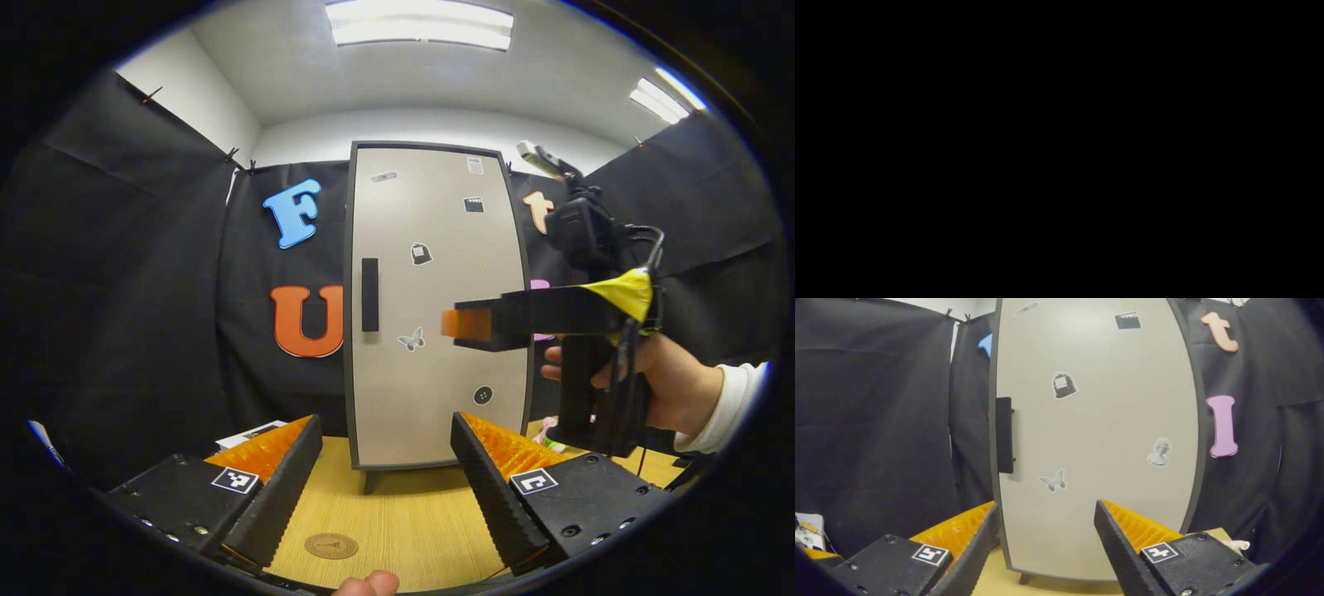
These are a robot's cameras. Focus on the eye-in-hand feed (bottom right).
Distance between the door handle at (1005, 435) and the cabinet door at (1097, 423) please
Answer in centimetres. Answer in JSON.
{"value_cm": 16.5}

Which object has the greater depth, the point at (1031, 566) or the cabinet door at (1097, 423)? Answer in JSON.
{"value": "point at (1031, 566)"}

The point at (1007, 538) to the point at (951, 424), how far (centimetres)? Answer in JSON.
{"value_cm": 99.4}

